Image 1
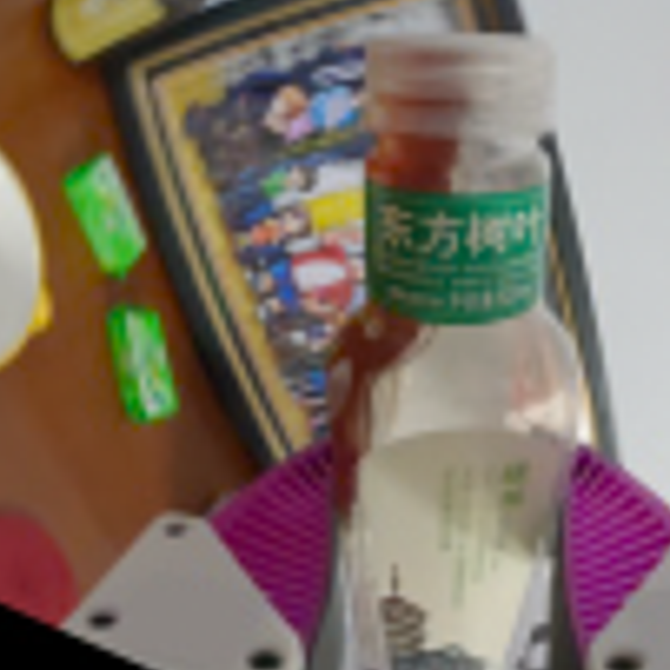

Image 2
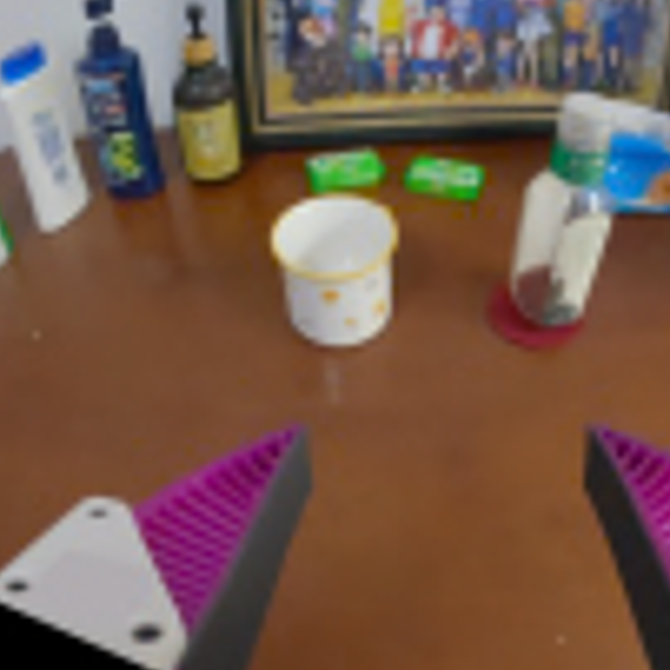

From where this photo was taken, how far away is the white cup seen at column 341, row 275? approx. 41.3 centimeters
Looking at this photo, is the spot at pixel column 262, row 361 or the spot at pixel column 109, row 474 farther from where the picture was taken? the spot at pixel column 262, row 361
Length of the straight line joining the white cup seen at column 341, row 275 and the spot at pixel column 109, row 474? approx. 23.6 centimeters
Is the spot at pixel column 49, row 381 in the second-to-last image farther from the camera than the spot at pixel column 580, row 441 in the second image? no
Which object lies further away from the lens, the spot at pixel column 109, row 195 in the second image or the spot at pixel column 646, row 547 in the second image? the spot at pixel column 109, row 195 in the second image
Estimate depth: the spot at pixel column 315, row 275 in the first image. approx. 48.6 centimeters
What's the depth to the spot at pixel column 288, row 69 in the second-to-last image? approx. 42.3 centimeters
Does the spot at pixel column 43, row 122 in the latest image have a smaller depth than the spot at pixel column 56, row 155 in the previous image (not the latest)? no
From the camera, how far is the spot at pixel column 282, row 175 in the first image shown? approx. 45.6 centimeters
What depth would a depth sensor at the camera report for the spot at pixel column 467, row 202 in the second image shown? approx. 60.3 centimeters
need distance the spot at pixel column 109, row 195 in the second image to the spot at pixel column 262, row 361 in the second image approx. 31.9 centimeters
